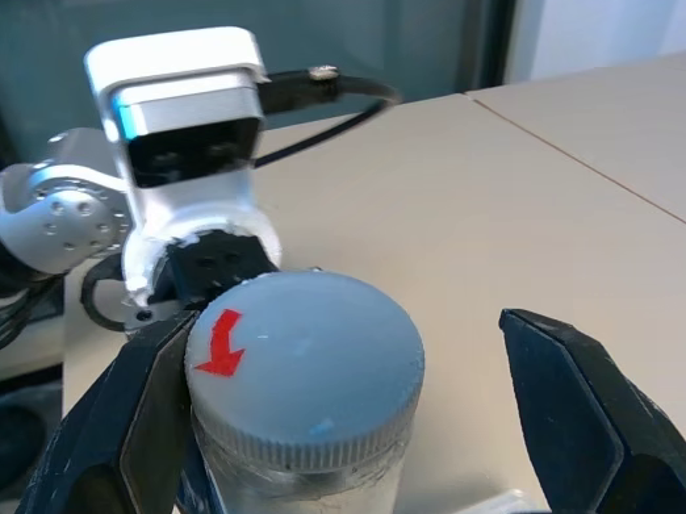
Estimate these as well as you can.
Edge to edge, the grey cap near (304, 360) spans 49 millimeters.
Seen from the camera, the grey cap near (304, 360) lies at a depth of 109 millimeters.
